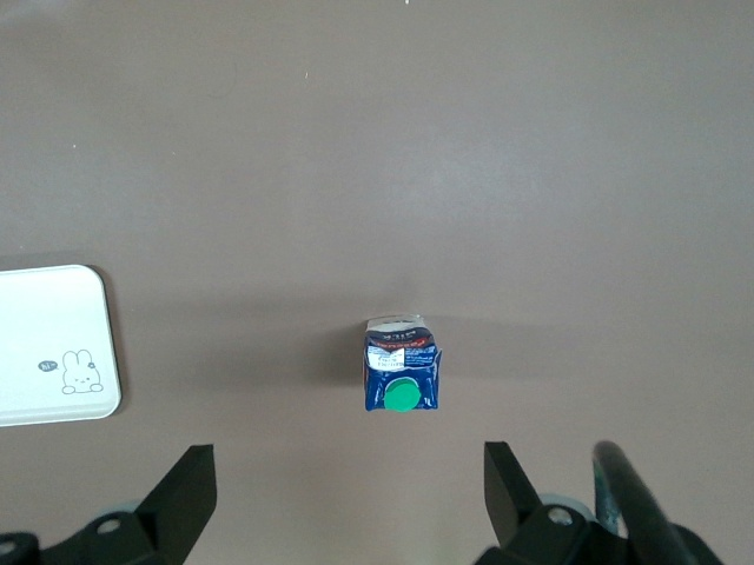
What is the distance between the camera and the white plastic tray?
0.639 m
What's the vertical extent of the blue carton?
0.209 m
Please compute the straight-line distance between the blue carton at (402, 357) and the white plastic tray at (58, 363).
0.524 m
